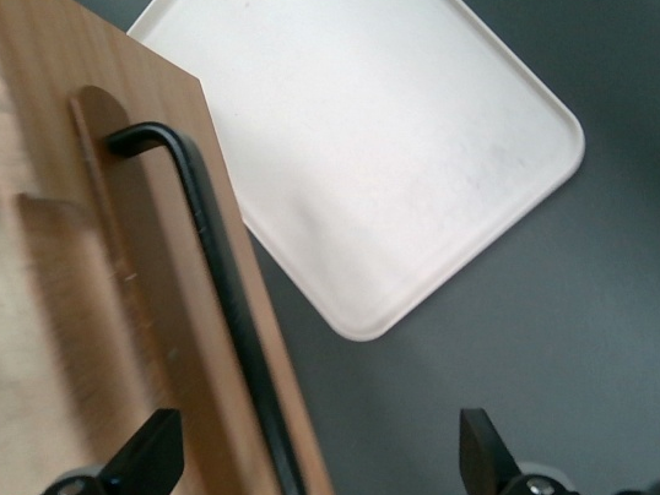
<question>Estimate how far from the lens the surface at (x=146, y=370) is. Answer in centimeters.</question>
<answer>16.9 centimeters</answer>
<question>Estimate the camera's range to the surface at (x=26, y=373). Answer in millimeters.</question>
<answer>248 millimeters</answer>
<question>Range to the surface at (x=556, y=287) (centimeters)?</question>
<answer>39.3 centimeters</answer>
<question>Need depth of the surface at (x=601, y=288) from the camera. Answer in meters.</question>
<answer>0.384 meters</answer>
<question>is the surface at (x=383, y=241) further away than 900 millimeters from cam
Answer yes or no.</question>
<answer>no</answer>
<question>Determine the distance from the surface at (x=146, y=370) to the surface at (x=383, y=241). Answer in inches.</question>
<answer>11.3 inches</answer>
